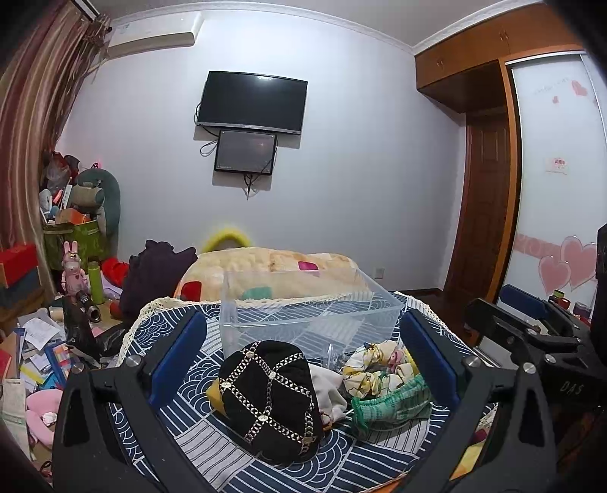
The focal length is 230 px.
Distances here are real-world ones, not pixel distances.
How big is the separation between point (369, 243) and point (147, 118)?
2023 mm

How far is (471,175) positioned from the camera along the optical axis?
6.041 feet

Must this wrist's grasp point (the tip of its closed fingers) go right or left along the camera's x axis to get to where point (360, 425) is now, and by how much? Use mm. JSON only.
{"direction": "right", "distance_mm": 51}

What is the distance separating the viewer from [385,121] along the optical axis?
1.676m

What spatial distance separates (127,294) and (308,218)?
1329 mm

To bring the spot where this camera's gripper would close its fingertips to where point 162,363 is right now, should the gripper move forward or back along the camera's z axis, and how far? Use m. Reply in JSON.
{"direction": "back", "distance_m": 0.064}

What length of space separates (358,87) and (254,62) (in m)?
0.849

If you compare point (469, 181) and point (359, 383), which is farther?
point (469, 181)

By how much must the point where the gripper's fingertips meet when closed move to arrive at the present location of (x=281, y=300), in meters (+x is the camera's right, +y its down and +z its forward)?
(-0.042, 0.069, 0.298)

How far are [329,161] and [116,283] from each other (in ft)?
5.132

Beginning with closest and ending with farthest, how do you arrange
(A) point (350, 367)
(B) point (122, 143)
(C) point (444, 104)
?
(A) point (350, 367) < (B) point (122, 143) < (C) point (444, 104)

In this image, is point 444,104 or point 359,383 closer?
point 359,383

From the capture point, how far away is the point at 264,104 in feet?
4.516

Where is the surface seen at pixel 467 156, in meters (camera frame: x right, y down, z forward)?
(1.698, -0.924, 1.867)

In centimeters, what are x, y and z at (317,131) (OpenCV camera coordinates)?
(9.7, -83.9, 157.2)

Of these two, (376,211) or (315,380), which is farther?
(376,211)

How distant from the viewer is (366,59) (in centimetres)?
149.3

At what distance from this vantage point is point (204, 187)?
58.23 inches

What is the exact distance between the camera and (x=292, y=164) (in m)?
1.595

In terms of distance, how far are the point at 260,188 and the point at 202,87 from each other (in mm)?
903

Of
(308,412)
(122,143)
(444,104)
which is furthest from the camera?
(444,104)

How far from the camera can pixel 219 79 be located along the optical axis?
1243 mm

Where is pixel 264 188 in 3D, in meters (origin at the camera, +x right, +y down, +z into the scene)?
(-0.277, -0.401, 1.588)

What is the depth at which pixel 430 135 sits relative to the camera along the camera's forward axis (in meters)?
1.815

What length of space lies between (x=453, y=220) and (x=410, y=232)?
0.630 metres

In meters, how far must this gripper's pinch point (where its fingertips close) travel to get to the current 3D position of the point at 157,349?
0.082

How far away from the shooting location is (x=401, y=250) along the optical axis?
6.599 ft
